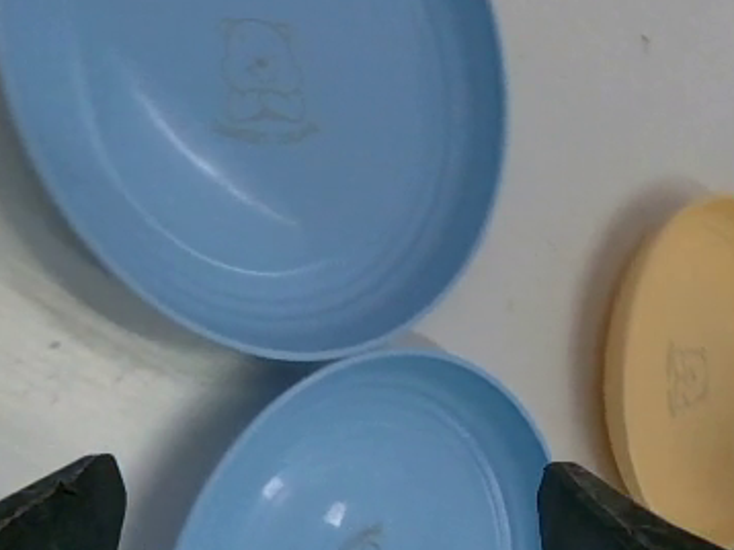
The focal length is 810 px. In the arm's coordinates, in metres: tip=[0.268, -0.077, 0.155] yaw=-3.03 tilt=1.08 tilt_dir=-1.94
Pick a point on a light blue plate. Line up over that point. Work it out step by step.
Light blue plate: pixel (255, 72)
Spot straight below the gripper: (63, 446)
Error right in the picture ≈ 0.062 m
Error up in the picture ≈ 0.129 m
Picture right, in the arm's axes = (cos(yaw), sin(yaw)) = (cos(-3.03), sin(-3.03)) = (-0.994, -0.111)
Picture up, in the arm's axes = (-sin(yaw), cos(yaw)) = (0.111, -0.994)
Move = error right × picture right + error up × picture up = 0.062 × (-0.994, -0.111) + 0.129 × (0.111, -0.994) = (-0.047, -0.135) m
Goal = tip + move = (0.268, -0.077) + (-0.047, -0.135) = (0.221, -0.212) m
Length of the move = √((-0.047)² + (-0.135)²) = 0.143 m
Lined up before the move (within 0.02 m)? 0.143 ≥ 0.02, so no
